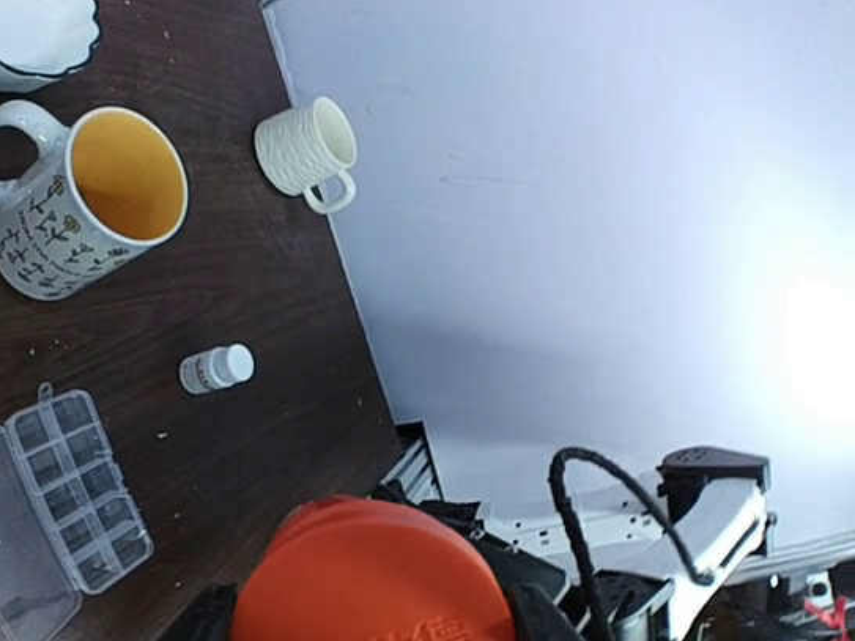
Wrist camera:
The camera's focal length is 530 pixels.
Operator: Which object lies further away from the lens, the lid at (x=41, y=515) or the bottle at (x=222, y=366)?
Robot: bottle
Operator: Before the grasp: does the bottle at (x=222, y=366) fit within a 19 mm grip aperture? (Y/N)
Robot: N
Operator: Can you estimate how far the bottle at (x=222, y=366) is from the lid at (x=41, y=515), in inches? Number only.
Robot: 7.0
